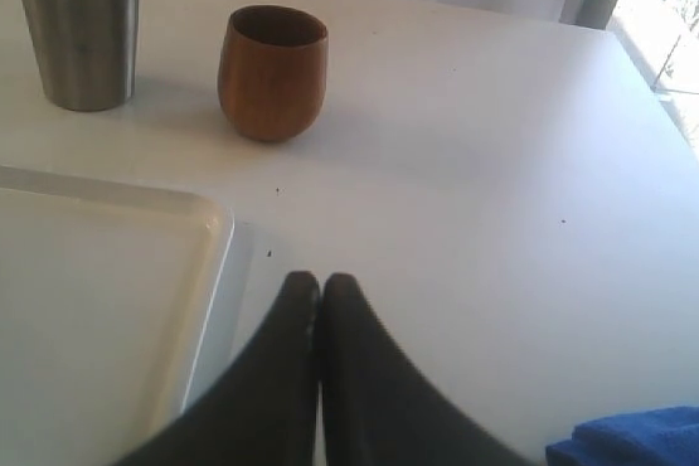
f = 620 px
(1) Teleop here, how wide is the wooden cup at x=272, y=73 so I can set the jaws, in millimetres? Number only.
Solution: 72
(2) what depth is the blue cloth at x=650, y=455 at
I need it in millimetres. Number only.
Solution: 238
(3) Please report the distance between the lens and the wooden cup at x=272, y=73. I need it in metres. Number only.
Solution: 0.395
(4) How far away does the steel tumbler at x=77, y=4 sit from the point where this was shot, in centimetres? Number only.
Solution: 38.2
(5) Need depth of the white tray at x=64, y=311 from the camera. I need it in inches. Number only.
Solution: 11.9
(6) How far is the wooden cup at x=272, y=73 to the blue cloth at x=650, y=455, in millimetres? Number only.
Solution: 277
